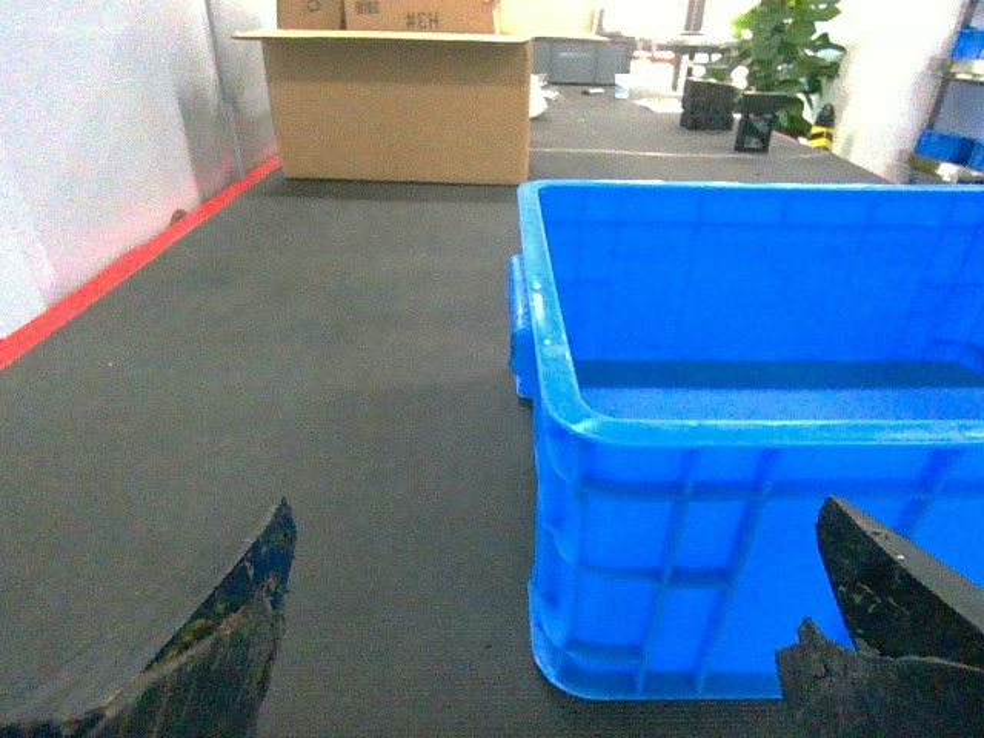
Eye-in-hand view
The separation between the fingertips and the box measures 14.3 centimetres.
